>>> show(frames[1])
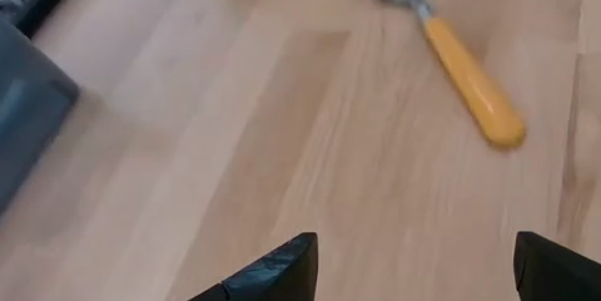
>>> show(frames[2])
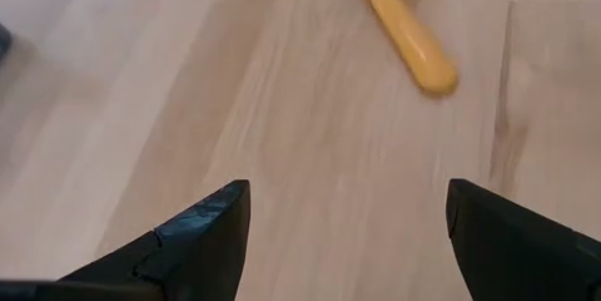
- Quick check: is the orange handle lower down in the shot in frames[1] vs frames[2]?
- yes
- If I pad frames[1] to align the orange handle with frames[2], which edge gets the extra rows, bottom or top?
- bottom
